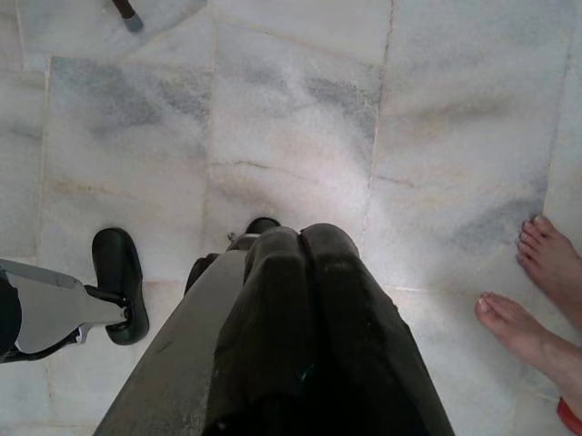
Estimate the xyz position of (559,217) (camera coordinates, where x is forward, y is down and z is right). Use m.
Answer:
(0.631, 0.009, 0.471)

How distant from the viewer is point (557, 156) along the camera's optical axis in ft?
2.058

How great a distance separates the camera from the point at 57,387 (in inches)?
24.76

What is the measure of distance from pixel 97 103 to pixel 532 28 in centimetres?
73.6

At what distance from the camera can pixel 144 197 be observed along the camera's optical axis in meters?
0.610

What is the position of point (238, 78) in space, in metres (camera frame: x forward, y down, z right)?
(0.602, -0.221, -0.083)

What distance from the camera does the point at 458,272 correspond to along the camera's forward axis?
63.2cm

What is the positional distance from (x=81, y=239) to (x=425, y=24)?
678 millimetres

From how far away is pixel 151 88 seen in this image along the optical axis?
1.965 feet

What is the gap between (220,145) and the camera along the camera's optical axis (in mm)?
609

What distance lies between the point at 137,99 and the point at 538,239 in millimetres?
713

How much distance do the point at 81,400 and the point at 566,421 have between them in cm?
84.1

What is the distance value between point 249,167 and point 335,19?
0.924 feet

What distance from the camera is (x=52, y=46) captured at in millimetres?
587

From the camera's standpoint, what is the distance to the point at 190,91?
601 mm

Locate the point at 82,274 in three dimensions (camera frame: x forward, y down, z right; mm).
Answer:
(615, 105, -348)

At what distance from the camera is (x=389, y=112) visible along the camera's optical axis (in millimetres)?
614

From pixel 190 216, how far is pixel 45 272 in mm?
247
